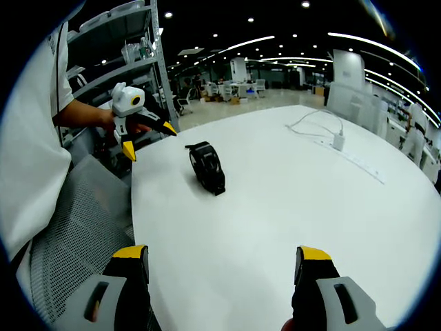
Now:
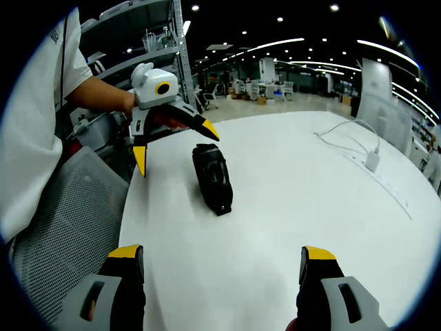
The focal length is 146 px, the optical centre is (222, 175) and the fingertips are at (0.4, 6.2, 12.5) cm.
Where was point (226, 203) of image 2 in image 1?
[220, 184]
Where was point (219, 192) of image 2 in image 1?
[214, 177]
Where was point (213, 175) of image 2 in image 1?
[209, 163]
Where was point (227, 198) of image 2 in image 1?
[221, 181]
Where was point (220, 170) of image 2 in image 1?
[215, 159]
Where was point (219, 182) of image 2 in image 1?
[214, 168]
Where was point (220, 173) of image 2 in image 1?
[214, 161]
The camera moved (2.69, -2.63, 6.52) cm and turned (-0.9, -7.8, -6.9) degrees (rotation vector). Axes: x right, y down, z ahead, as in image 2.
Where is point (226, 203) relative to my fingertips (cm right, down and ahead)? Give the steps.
Match in image 1: (220, 184)
Lens distortion: small
Without the rotation = (220, 184) rotated by (0.9, 7.8, 6.9) degrees = (239, 183)
Disparity in y = 183 - 203 = -20 px
Pixels from centre = 183 - 175 = 8 px
Depth = (focal length × move down - pixels from centre × move ahead) / disparity = (146 × (-2.63) - 8 × 6.52) / (-20) = (-383.98 - 52.16) / (-20) = -436.14 / (-20) = 21.8 cm
Right of the camera = (x - centre x) × depth / focal length = (226 - 222) × 21.8 / 146 = 0.6 cm
Down from the camera = (y - centre y) × depth / focal length = (203 - 175) × 21.8 / 146 = 4.2 cm
From the fingertips = (right, down, depth) - fingertips = (0.6, 4.2, 21.8) - (0.4, 6.2, 12.5) = (0.2, -2.0, 9.3) cm
Between the fingers? no
